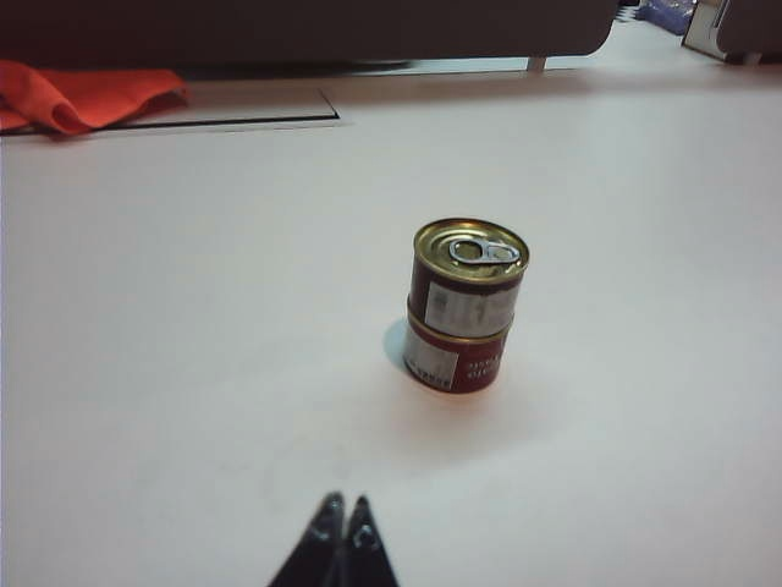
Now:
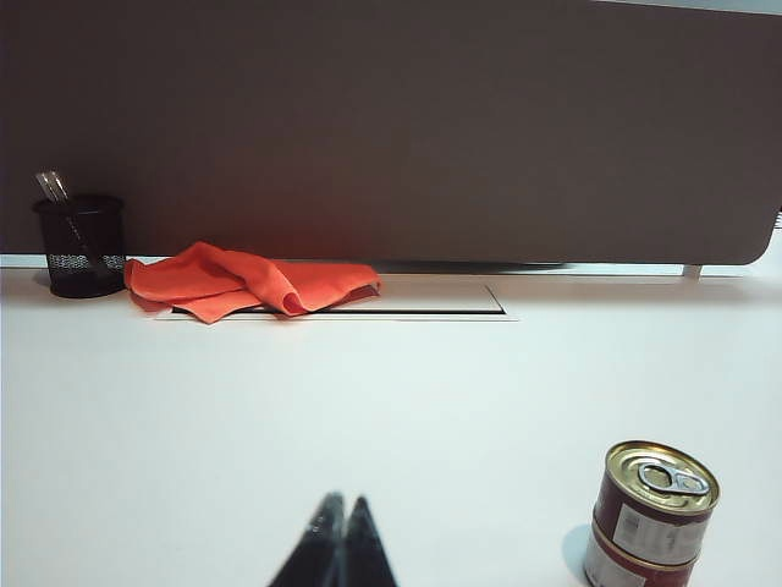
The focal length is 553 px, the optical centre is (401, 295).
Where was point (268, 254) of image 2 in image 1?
[33, 62]
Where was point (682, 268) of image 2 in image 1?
[526, 61]
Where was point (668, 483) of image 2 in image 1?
[479, 256]
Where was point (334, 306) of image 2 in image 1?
[127, 120]
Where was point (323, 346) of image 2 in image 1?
[112, 167]
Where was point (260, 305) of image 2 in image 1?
[28, 124]
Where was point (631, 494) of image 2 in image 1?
[438, 271]
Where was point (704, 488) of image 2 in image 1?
[515, 256]
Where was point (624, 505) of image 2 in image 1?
[432, 284]
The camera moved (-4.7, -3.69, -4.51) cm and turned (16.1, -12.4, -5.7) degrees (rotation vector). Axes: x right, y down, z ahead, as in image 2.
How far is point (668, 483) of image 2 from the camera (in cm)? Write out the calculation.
Match in image 1: (479, 256)
Lens distortion: small
Corrected for the turn = (479, 256) rotated by (-16.1, 12.4, 5.7) degrees = (607, 431)
Disparity in x = 607 − 668 = -61 px
Pixels from centre = 607 − 401 = 206 px
Depth = (focal length × move right − pixels from centre × move ahead) / disparity = (553 × (-4.7) − 206 × (-4.51)) / (-61) = (-2599.1 − (-929.06)) / (-61) = -1670.04 / (-61) = 27.4 cm
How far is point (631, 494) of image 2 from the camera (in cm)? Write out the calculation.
Match in image 1: (438, 271)
Lens distortion: small
Corrected for the turn = (438, 271) rotated by (-16.1, 12.4, 5.7) degrees = (560, 442)
Disparity in x = 560 − 631 = -71 px
Pixels from centre = 560 − 401 = 159 px
Depth = (focal length × move right − pixels from centre × move ahead) / disparity = (553 × (-4.7) − 159 × (-4.51)) / (-71) = (-2599.1 − (-717.09)) / (-71) = -1882.01 / (-71) = 26.5 cm
